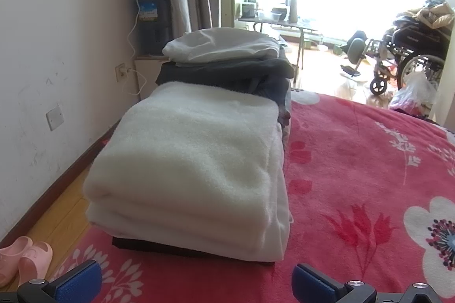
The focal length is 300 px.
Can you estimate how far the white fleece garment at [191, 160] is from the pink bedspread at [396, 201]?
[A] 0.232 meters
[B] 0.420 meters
[B] 0.420 meters
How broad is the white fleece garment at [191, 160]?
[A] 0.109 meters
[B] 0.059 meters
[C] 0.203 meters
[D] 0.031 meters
[C] 0.203 meters
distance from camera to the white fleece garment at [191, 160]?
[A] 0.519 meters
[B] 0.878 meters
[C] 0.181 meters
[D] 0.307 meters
[D] 0.307 meters
